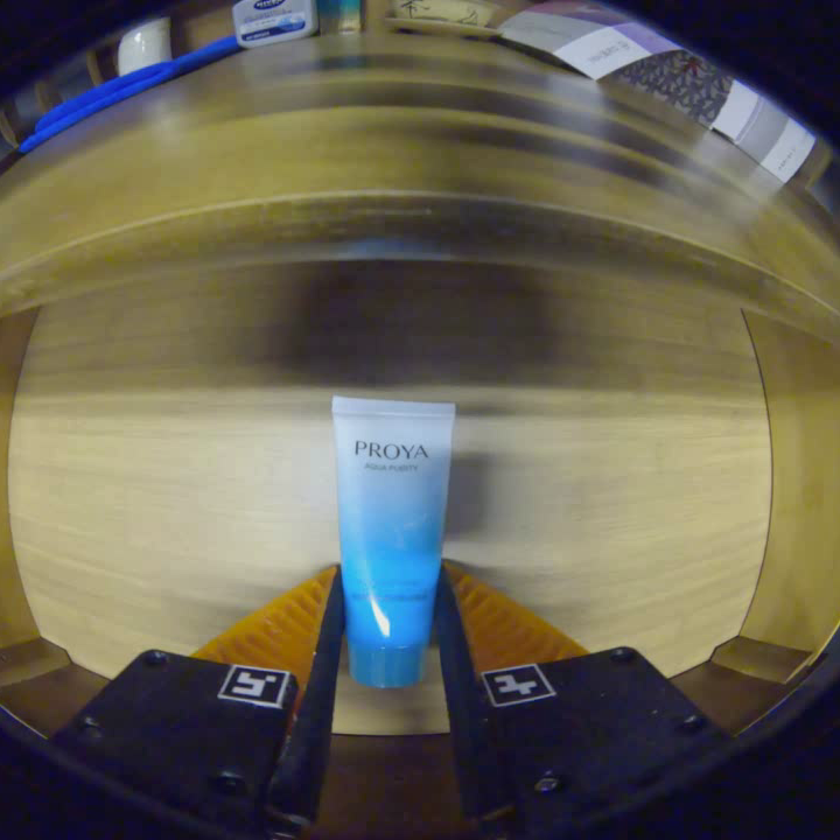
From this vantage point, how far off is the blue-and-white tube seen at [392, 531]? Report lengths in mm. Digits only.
107
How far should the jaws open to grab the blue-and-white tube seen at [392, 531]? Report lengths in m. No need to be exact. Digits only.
0.03
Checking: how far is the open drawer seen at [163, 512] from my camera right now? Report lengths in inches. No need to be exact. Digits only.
5
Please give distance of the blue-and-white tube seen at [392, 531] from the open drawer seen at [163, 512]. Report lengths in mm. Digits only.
100
